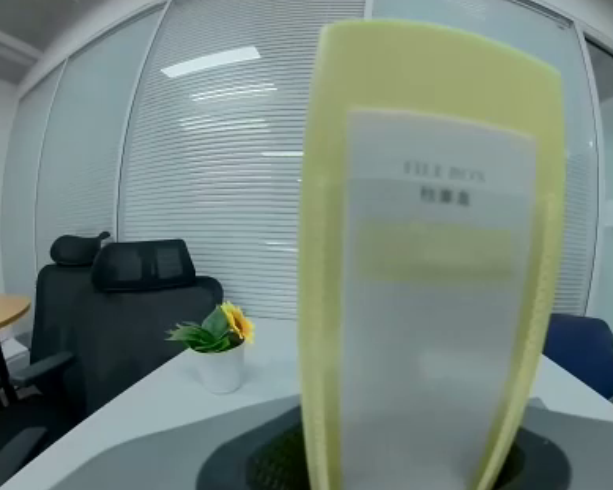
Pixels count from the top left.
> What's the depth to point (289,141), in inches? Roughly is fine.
33 inches.
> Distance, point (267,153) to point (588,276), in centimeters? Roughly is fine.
141 centimeters.
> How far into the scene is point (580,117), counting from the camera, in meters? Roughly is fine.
0.55 meters.
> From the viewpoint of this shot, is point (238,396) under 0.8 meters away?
Yes.
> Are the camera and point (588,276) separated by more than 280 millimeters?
Yes.
